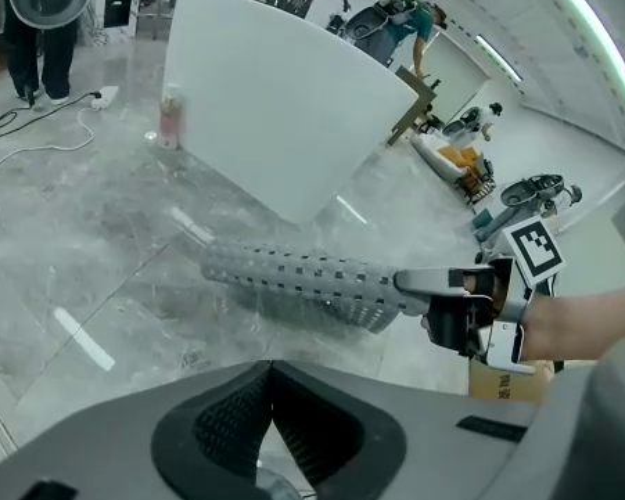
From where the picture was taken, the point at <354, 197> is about 47.3 inches away.
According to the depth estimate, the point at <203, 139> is 25.8 inches from the camera.
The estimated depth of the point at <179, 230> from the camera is 21.5 inches.
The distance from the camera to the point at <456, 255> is 70.4 inches.
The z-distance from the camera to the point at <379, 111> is 18.8 inches.
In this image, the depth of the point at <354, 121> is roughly 20.0 inches.
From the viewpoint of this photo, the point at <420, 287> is 8.7 inches away.
